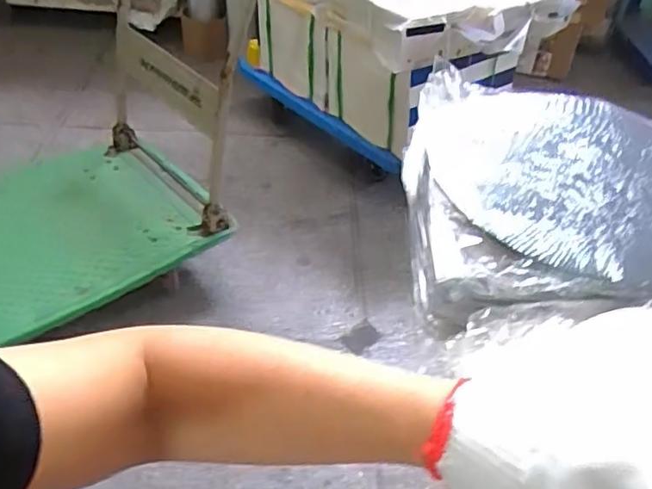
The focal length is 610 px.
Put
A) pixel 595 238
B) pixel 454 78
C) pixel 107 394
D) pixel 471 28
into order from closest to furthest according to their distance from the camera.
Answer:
pixel 107 394
pixel 595 238
pixel 454 78
pixel 471 28

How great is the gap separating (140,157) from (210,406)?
5.159 feet

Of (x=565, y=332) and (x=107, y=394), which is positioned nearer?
(x=107, y=394)

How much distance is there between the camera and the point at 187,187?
1.712 meters

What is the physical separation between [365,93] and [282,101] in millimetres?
426

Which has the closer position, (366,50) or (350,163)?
(366,50)

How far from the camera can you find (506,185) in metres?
0.559

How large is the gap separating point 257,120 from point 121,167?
617mm

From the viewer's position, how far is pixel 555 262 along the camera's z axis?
488mm

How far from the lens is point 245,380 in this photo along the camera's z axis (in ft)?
1.114

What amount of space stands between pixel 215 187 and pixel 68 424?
1.312 metres

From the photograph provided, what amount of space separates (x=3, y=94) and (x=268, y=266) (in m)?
1.362

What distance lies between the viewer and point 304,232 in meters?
1.878

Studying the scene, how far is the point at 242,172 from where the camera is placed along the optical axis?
6.766ft

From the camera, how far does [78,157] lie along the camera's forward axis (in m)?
1.811

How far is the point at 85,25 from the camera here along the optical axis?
2644mm

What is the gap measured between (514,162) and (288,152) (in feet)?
5.336

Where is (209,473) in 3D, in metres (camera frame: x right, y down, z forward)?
(-0.242, 0.478, 1.278)

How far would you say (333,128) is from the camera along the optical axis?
2.042 metres

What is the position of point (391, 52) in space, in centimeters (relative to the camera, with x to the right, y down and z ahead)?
(17.7, -51.7, 162.7)

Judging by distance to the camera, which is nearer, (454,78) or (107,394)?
(107,394)

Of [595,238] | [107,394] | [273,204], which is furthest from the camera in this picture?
[273,204]

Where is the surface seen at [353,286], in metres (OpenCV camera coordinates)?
(0.079, 0.119, 1.723)
